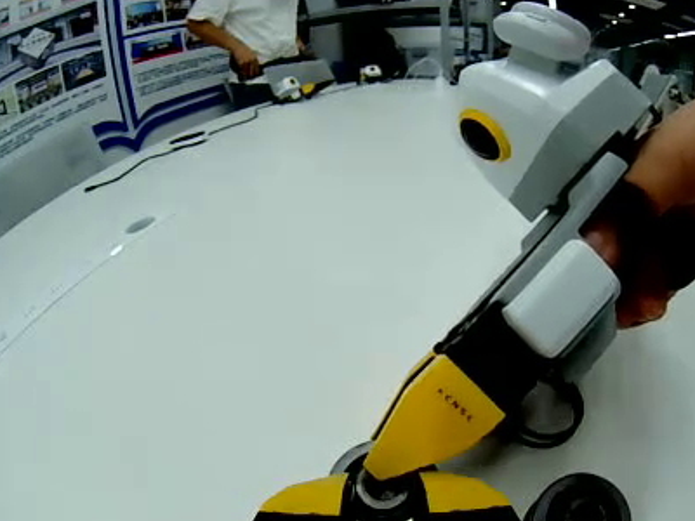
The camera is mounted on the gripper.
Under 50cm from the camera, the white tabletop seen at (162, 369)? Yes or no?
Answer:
Yes
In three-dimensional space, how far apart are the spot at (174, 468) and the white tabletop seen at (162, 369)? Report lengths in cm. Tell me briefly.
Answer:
Close to 7.1cm.
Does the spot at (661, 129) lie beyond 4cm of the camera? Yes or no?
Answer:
Yes
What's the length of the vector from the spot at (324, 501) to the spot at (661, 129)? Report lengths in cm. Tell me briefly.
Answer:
The distance is about 17.0cm.
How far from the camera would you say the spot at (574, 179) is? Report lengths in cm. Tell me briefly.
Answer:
I'd estimate 11.5cm.
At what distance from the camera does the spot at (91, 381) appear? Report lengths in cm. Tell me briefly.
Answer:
Estimated at 19.2cm.
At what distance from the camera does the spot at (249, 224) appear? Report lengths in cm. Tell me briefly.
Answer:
34.7cm, roughly.
